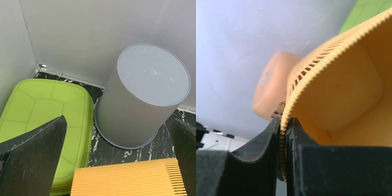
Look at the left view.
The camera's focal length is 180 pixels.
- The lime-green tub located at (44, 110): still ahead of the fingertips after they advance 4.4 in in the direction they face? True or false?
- true
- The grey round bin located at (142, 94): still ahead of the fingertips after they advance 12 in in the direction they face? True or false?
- false
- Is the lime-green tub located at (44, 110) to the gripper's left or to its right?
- left
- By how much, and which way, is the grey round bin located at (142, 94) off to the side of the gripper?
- right: 2.0 in
